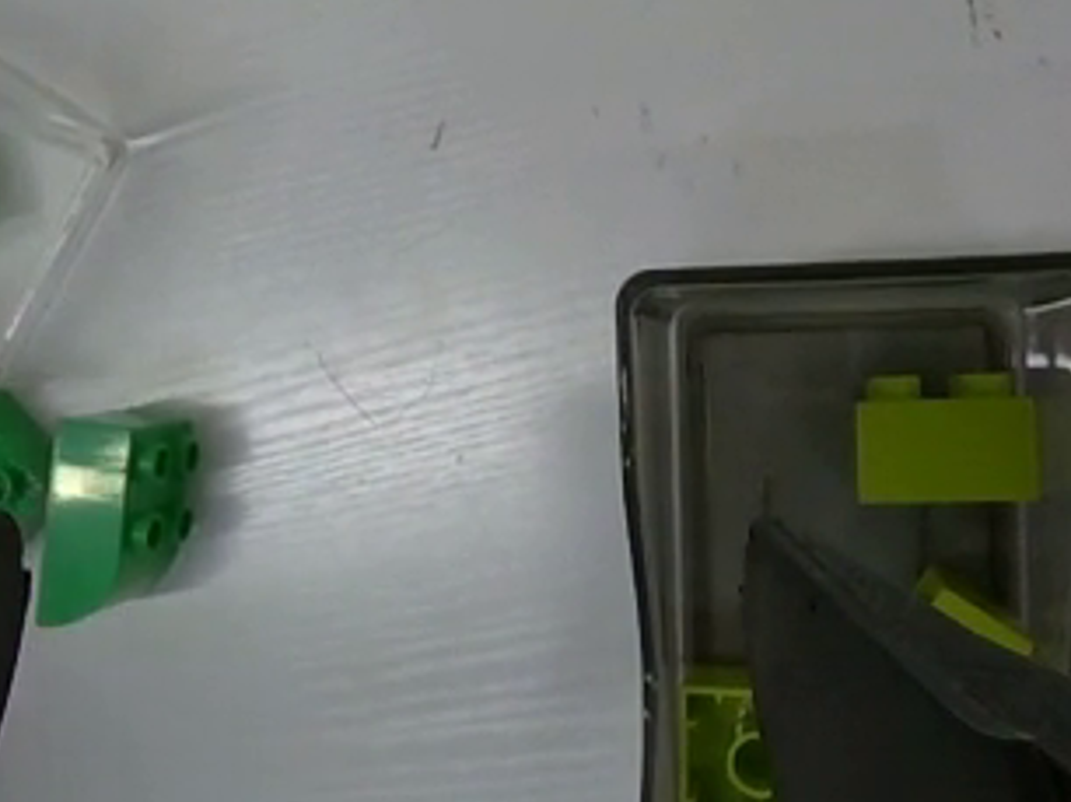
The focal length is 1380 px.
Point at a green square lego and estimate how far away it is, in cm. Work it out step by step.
Position in the image: (124, 471)
Endpoints: (110, 604), (132, 416)
Apparent span = √((132 - 110)² + (604 - 416)²) = 189 px
Physical span ≈ 4.2 cm
Distance from the camera = focal length · physical span / apparent span = 1380 · 4.2 / 189 = 30.7 cm
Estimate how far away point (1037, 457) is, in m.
0.251
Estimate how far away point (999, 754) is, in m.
0.083
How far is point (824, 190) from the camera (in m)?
0.292
